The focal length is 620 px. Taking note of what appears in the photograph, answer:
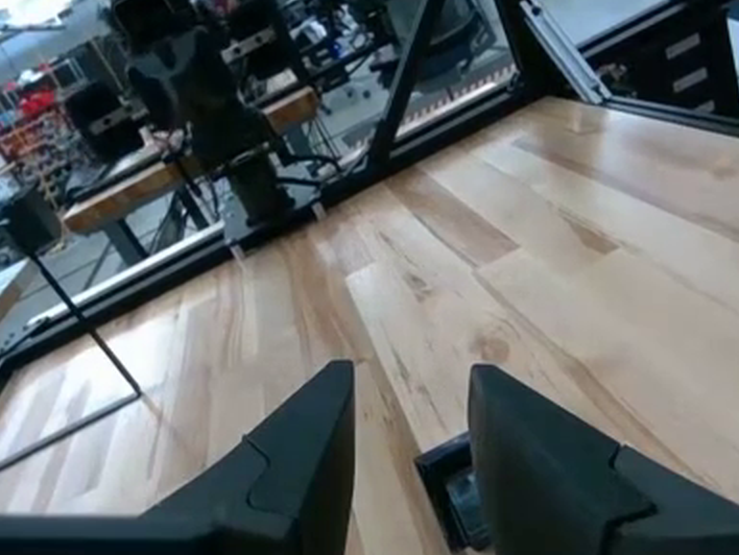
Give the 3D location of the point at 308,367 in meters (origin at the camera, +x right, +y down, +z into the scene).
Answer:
(-0.046, 0.067, 0.464)

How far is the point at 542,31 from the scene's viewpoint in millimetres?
744

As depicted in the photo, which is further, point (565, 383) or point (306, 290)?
point (306, 290)

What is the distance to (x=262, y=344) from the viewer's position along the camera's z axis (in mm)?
533

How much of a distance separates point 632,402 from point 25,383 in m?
0.68

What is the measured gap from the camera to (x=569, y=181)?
529mm

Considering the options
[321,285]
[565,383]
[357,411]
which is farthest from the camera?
[321,285]

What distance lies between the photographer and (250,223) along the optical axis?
772 millimetres

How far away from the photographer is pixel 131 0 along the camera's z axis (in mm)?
507

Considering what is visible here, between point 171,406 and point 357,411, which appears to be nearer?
point 357,411

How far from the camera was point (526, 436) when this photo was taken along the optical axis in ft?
0.26

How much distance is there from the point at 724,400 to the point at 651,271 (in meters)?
0.11

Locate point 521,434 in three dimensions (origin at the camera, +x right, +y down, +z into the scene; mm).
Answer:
(20, 21, 81)

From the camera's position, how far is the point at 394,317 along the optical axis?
465 mm

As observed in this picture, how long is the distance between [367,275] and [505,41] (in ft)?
1.35

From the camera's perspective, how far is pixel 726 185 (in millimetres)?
412

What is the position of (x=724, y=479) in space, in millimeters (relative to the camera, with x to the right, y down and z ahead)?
(141, 80, 244)

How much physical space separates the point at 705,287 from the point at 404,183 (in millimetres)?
424

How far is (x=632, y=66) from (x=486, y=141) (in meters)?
0.26

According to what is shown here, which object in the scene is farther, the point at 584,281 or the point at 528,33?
the point at 528,33

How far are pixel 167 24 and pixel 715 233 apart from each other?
0.45 meters

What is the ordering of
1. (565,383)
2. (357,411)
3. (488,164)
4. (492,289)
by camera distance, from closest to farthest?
(565,383) < (357,411) < (492,289) < (488,164)

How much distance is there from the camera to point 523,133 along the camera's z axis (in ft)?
2.24
